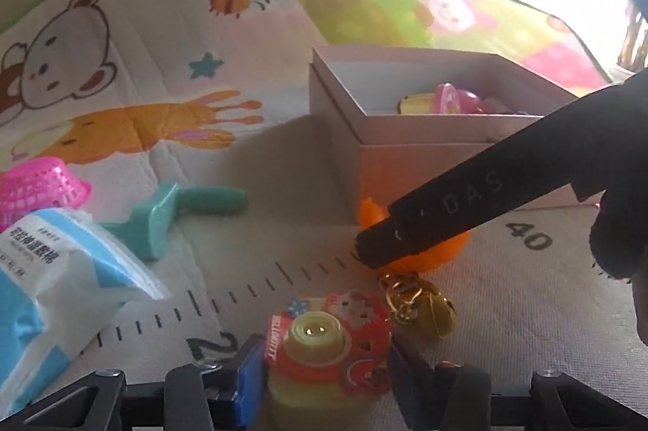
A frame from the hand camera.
Query: Would nudging the pink strainer rightward in the camera's view give it more room from the gold keychain?
Result: No.
Query: Using screen coordinates where y increases downward, is the dy needed to move a cursor from the pink strainer to the gold keychain negative or positive?
Result: Positive.
Query: Would 'it's to the left of the gold keychain' be a correct hint for locating the pink strainer in this photo?
Result: Yes.
